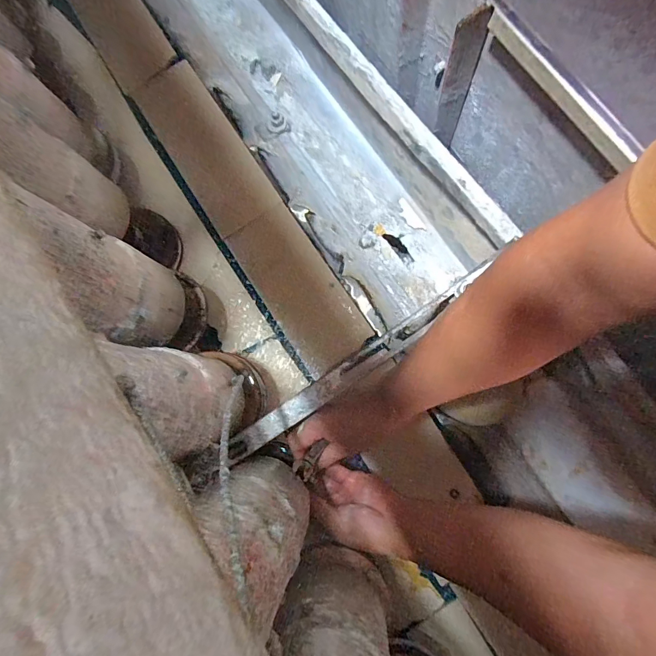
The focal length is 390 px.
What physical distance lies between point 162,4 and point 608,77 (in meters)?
1.47

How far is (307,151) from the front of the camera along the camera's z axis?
64.7cm

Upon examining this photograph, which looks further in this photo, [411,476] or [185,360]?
[411,476]

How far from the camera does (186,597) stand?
0.298ft

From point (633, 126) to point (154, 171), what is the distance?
1.55m

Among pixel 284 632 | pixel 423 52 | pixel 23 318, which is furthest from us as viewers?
pixel 423 52

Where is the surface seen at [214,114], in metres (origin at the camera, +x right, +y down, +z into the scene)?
(-0.187, -0.352, 0.645)

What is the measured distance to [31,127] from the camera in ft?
1.13

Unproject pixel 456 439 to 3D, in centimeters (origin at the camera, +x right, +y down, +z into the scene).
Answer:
(18.0, 15.7, 55.8)

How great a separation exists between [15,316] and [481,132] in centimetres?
60.2

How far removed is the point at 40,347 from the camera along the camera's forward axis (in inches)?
3.82

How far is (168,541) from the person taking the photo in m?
0.10

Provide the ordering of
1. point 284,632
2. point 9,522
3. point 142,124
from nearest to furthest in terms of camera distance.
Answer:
1. point 9,522
2. point 284,632
3. point 142,124

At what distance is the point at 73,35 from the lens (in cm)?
68.2

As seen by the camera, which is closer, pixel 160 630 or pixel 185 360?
pixel 160 630

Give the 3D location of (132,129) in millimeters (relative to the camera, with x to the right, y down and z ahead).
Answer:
(-324, -328, 649)

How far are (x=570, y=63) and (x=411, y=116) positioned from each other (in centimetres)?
132.9

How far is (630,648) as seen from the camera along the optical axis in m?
0.26

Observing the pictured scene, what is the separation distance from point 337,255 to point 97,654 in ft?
1.86

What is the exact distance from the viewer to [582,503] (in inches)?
21.64

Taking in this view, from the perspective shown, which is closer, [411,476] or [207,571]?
[207,571]

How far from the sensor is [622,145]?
36.3cm

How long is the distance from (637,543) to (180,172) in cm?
84.9
